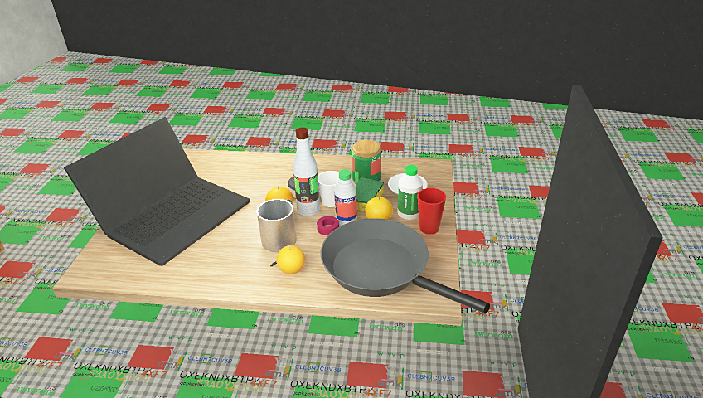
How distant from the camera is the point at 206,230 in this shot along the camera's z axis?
4.437 feet

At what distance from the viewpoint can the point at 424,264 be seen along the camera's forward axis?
1.193m

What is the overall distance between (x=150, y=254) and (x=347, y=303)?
1.594ft

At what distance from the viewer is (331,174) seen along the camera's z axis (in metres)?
1.442

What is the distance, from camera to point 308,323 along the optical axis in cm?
205.1

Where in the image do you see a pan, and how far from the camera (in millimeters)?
(383, 260), 1258 millimeters

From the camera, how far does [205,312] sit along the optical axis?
2110 mm

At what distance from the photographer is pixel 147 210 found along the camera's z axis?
142.2 centimetres

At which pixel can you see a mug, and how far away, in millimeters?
(276,229), 1256 millimeters

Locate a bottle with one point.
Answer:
(345,198)

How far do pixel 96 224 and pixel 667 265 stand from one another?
8.263 feet

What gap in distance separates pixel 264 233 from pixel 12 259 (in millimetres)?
1695

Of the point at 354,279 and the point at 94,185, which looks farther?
the point at 94,185

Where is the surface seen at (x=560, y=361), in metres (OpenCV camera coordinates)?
(0.549, 0.425, 1.443)

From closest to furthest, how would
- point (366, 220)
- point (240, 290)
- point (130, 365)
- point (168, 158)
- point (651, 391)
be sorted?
point (240, 290), point (366, 220), point (168, 158), point (651, 391), point (130, 365)

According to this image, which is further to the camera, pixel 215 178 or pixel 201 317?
pixel 201 317

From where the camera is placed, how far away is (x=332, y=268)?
123.8 cm

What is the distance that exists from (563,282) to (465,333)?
2.038 ft

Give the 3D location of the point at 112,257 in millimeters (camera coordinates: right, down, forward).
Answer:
(-563, 138, 1294)

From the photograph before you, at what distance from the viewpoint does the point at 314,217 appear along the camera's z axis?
140.2cm
